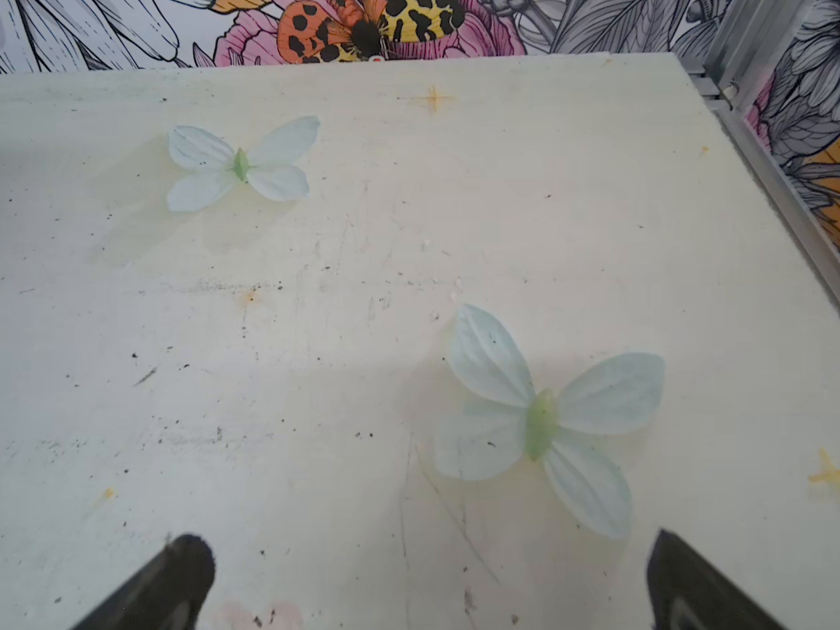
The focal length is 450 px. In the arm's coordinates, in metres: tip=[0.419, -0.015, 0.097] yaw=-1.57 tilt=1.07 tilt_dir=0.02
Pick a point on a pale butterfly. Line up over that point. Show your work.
Pale butterfly: at (514, 422)
Where the gripper would land: (425, 589)
Gap right in the picture ≈ 0.040 m
Gap up in the picture ≈ 0.059 m
Picture right, in the arm's axes = (cos(yaw), sin(yaw)) = (cos(-1.57), sin(-1.57)) = (0.001, -1.000)
Picture up, in the arm's axes = (-sin(yaw), cos(yaw)) = (1.000, 0.001)
Move = gap right · picture right + gap up · picture up = 0.040 · (0.001, -1.000) + 0.059 · (1.000, 0.001) = (0.059, -0.040) m
Goal = tip + move = (0.419, -0.015) + (0.059, -0.040) = (0.478, -0.055) m
Length of the move = √(0.059² + (-0.040)²) = 0.071 m
Already lined up (within 0.02 m)? 0.071 ≥ 0.02, so no
